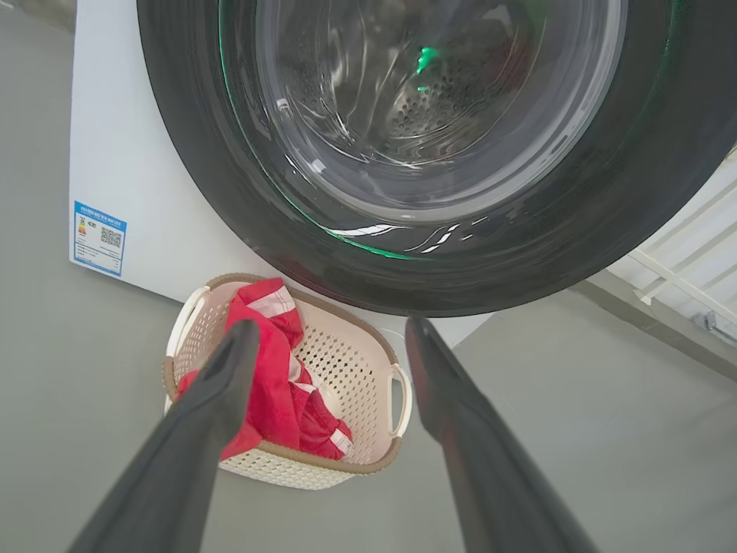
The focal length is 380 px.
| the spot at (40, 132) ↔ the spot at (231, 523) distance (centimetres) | 83 |
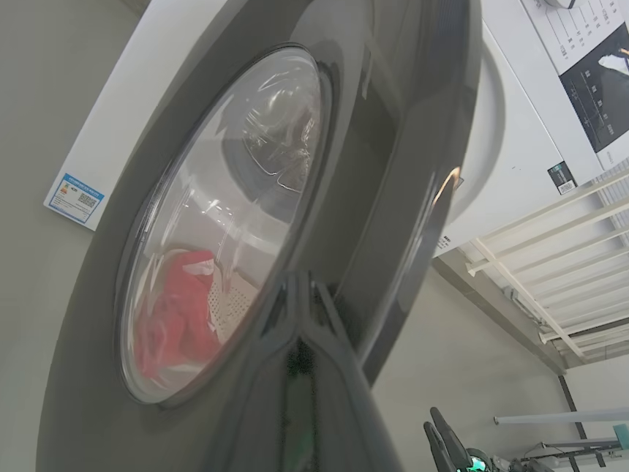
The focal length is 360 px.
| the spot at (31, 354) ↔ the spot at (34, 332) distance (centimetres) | 4 |
